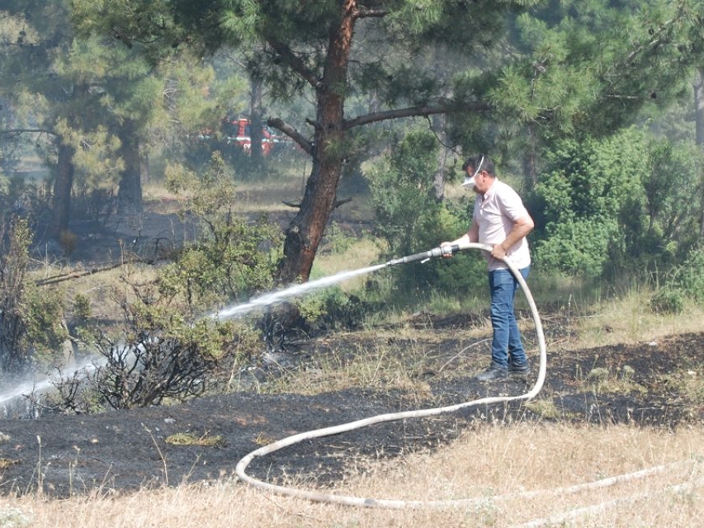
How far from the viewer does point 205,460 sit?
12.3 metres

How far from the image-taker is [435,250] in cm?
1639

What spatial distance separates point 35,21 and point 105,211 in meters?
11.1

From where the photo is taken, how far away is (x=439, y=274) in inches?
1414

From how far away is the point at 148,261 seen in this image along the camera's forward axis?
2237cm

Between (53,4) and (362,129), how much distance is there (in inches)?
1270

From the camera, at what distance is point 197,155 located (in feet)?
237

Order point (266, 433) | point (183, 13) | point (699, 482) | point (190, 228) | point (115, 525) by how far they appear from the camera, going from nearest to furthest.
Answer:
point (115, 525) → point (699, 482) → point (266, 433) → point (183, 13) → point (190, 228)

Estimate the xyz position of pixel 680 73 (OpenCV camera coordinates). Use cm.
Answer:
(378, -219, 2497)

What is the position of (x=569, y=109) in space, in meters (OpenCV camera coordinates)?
(2.33, -1.66, 23.22)

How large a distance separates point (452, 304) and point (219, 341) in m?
17.0

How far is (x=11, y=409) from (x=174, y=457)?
10201mm

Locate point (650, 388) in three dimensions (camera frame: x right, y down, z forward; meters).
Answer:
(2.40, 1.00, 17.39)

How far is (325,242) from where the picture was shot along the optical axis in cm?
5318

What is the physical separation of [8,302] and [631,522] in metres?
17.9

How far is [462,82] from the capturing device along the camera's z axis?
25061 millimetres

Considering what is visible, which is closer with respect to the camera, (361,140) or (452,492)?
(452,492)

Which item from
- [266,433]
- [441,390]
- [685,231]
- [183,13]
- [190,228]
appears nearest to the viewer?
[266,433]

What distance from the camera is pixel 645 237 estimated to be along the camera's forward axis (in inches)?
1428

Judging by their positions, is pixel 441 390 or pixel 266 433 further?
pixel 441 390

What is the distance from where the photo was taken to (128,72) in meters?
56.0

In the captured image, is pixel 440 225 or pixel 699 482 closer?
pixel 699 482

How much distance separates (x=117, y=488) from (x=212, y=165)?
1361 centimetres
